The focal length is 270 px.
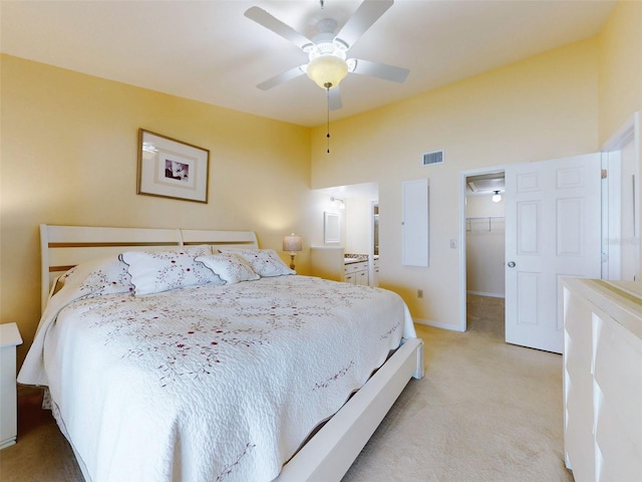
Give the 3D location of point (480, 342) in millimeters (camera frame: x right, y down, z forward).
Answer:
(1788, 1138, 2988)

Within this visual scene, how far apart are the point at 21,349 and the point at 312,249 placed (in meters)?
3.44

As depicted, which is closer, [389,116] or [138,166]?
[138,166]

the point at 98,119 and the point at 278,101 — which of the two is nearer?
the point at 98,119

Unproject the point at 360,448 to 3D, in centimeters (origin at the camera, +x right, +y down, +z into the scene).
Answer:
(20, 102, 132)

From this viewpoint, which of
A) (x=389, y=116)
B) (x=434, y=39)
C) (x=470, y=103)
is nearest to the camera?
(x=434, y=39)

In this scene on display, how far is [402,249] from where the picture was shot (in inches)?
149

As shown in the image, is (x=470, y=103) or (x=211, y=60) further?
(x=470, y=103)

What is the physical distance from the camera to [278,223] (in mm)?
4102

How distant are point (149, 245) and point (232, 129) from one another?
1.79m

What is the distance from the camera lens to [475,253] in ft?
18.4

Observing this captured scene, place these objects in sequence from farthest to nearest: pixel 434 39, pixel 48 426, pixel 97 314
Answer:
pixel 434 39, pixel 48 426, pixel 97 314

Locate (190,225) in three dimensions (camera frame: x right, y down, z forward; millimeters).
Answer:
(-1503, -178, 3070)

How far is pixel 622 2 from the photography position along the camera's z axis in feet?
6.51

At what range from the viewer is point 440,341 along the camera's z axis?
3021 mm

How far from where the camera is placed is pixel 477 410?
1.83 meters

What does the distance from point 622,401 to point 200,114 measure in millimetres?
3793

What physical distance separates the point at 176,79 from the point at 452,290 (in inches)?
154

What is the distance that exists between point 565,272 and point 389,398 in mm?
2333

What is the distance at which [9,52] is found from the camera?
2.01 m

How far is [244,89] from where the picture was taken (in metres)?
3.03

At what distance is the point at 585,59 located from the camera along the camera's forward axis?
8.53ft

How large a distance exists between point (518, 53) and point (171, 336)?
389cm
